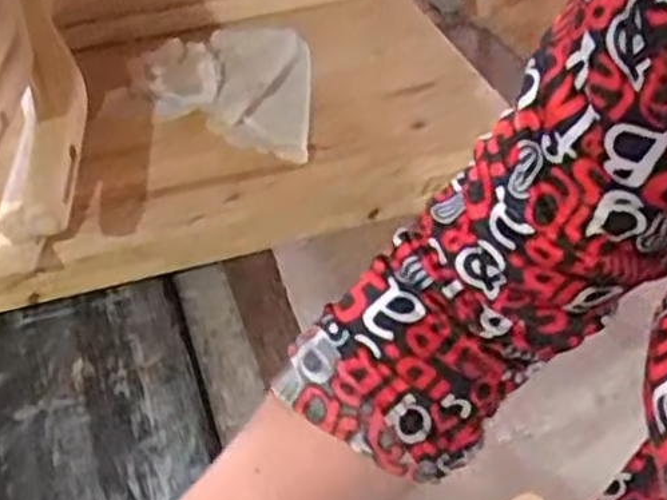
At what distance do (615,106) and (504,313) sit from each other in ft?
0.39

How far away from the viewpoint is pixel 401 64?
101.2 centimetres

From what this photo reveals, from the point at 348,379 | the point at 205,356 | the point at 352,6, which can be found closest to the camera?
the point at 348,379

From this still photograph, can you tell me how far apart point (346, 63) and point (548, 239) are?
69.6 cm

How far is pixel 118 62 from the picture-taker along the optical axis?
1.05 metres

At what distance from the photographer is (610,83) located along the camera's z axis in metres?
0.30

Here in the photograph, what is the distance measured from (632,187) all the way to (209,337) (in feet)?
1.81

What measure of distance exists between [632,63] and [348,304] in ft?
0.60

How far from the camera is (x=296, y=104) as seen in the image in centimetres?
93.4

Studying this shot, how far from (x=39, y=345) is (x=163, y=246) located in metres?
0.14

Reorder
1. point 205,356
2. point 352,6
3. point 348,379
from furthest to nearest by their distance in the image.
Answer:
point 352,6 > point 205,356 > point 348,379

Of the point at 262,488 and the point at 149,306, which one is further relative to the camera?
the point at 149,306

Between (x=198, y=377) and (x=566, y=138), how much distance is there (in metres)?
0.52

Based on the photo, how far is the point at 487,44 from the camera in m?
2.63

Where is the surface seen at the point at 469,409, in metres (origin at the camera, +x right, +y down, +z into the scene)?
(0.060, 0.071, 0.419)

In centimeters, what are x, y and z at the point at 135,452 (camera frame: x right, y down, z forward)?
(-15.4, 15.8, 70.9)

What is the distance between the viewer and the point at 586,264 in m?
0.35

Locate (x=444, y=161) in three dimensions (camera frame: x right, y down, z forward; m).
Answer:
(0.105, -0.085, 0.880)

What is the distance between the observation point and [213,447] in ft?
2.37

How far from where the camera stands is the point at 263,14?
3.461 ft

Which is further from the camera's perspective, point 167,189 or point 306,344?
point 167,189

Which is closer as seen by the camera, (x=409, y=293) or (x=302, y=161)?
(x=409, y=293)

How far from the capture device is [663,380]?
0.30 meters
